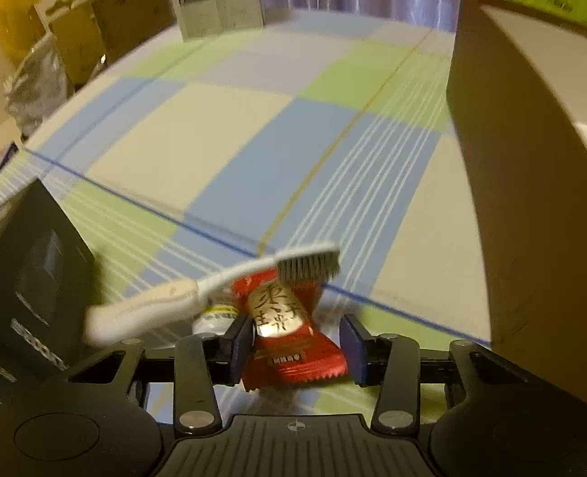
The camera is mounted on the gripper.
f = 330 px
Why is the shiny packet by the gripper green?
The shiny packet by the gripper is red, not green.
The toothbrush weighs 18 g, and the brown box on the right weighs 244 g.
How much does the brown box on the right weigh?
244 g
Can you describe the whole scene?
A black gripper reaches over a table covered with a pastel checked cloth. A toothbrush and a shiny red packet lie close to its fingers. There is a brown box on the right and a dark box-like object on the left.
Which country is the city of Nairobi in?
Kenya
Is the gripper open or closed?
Open
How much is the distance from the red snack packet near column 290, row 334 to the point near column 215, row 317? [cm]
4.2 centimeters.
